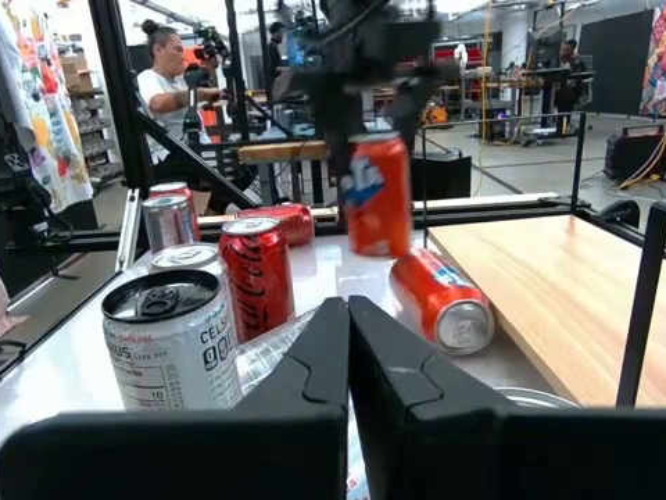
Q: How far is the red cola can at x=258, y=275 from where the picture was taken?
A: around 0.40 m
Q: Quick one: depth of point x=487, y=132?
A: around 4.85 m
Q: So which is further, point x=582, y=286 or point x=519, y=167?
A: point x=519, y=167
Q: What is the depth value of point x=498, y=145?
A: around 4.94 m
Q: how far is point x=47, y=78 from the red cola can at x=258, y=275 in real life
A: around 3.22 m
